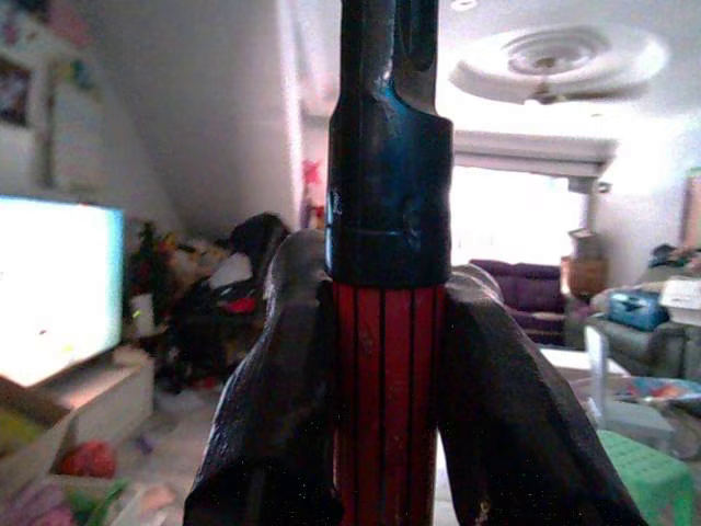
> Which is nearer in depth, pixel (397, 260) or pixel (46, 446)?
Pixel (397, 260) is nearer.
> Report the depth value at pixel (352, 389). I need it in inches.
About 3.1 inches from the camera.
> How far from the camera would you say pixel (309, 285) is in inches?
The camera is 3.2 inches from pixel (309, 285).
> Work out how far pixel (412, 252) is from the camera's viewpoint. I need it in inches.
It's about 2.8 inches away.
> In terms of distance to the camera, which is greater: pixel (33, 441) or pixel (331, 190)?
It would be pixel (33, 441).
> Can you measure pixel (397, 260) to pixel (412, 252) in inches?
0.1 inches
